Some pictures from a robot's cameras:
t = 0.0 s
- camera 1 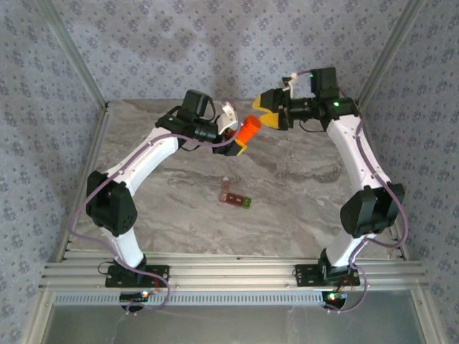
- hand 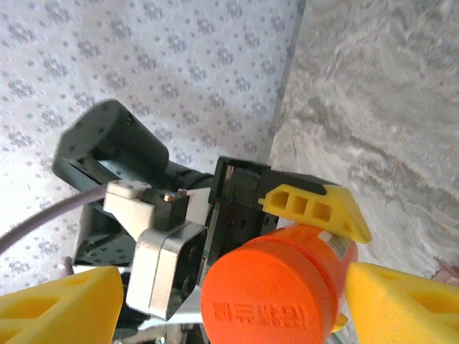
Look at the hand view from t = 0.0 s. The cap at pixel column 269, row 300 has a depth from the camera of 4.0 inches.
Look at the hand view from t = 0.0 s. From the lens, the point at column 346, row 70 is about 21.2 inches away.
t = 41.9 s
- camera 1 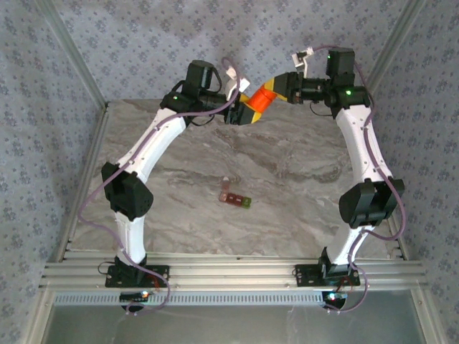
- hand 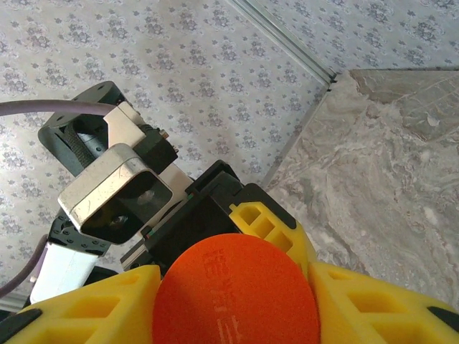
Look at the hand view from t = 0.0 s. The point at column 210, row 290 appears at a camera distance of 4.5 inches.
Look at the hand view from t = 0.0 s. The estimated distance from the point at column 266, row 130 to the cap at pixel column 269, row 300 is 30.4 inches.
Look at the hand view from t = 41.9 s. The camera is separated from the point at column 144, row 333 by 2.9 inches.
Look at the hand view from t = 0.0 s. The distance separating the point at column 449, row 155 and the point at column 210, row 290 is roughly 15.0 inches.
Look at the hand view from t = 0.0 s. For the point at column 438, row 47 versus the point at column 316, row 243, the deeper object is the point at column 438, row 47.
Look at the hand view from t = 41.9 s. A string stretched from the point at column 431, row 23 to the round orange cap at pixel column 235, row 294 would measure 22.5 inches.
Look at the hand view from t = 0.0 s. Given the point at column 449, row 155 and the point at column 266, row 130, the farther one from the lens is the point at column 266, row 130.
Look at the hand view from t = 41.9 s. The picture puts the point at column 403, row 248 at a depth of 17.4 inches.
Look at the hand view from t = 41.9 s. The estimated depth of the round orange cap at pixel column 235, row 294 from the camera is 3.1 inches.
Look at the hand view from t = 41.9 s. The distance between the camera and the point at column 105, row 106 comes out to 6.4 inches.
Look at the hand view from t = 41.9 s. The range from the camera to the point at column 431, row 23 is 17.9 inches.
